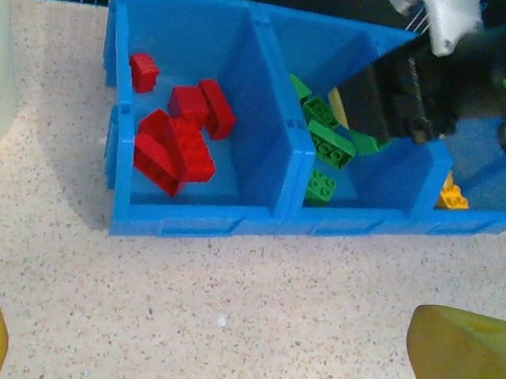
Input: If the green plastic brick at pixel (x=335, y=149) were moved to the other side of the red lego at pixel (x=221, y=120), which way would it travel in the picture, left or right?
Output: Left
Input: Someone meant to say 'the right one' of the red rectangular plastic brick at pixel (x=184, y=139) and the green plastic brick at pixel (x=335, y=149), as the camera sees them, but said 'the left one' by mistake. Which did they intend, the green plastic brick at pixel (x=335, y=149) or the red rectangular plastic brick at pixel (x=184, y=139)?
Output: The green plastic brick
